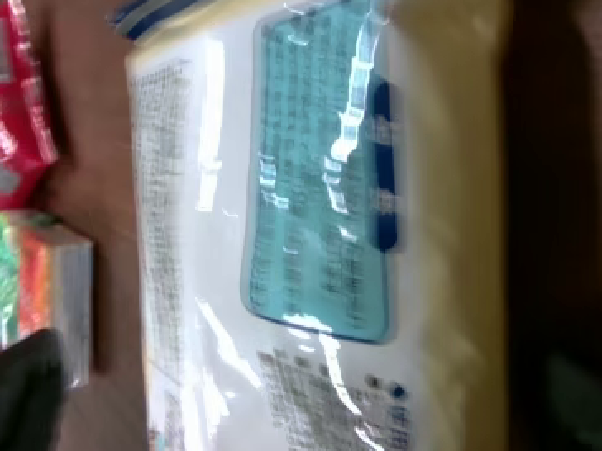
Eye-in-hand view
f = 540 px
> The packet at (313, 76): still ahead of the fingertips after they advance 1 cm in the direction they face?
yep
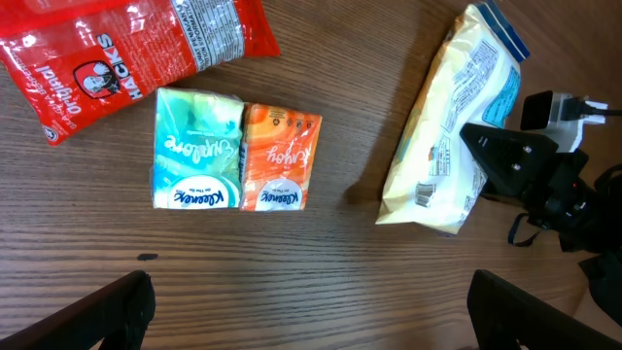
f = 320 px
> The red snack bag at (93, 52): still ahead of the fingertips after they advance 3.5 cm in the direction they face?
yep
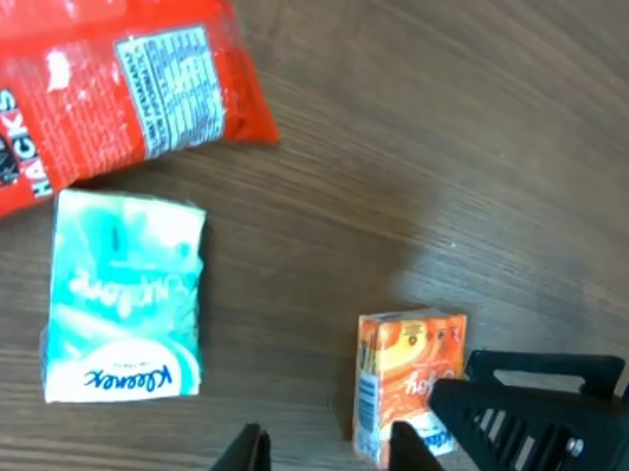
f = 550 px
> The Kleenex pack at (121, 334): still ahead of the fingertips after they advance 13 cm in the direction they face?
nope
